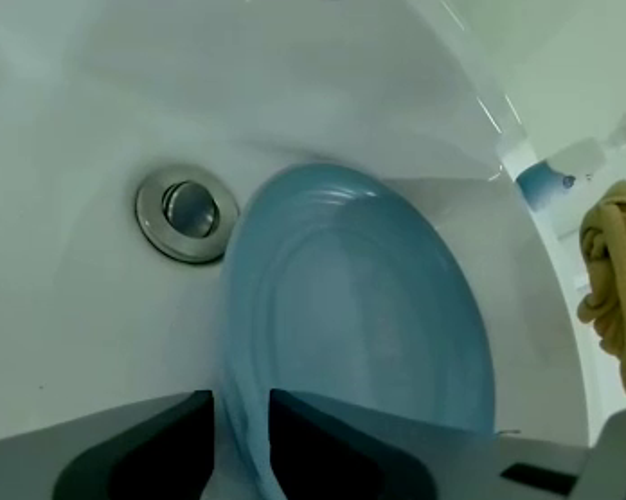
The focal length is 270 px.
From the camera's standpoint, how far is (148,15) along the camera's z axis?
0.334 ft

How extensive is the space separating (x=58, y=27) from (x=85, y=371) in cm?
18.5

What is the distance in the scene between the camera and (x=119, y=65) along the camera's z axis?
11.4 centimetres

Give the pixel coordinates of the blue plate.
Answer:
[369, 317]

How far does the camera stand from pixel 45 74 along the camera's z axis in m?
0.092

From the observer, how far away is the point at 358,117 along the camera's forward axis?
19.0 centimetres

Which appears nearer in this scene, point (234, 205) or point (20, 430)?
point (20, 430)

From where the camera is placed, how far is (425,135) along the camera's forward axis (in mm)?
216

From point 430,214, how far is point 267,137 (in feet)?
0.642

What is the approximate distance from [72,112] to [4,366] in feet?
0.443

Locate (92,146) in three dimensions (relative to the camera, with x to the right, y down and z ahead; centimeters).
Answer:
(-11.2, -5.7, 10.7)

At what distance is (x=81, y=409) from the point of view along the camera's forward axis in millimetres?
75

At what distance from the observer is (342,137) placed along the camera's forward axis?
19.8 cm

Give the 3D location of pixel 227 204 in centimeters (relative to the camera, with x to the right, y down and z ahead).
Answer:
(-4.9, -2.7, 15.1)

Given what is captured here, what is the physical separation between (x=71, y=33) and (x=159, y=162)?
96 mm

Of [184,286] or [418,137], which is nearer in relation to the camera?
[184,286]

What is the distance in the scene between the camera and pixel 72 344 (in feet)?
0.260
